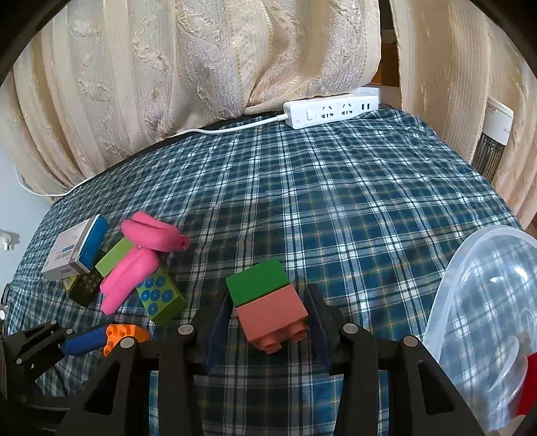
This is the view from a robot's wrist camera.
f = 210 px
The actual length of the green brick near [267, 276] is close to 3 centimeters.
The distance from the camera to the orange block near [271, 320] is 9 centimeters.
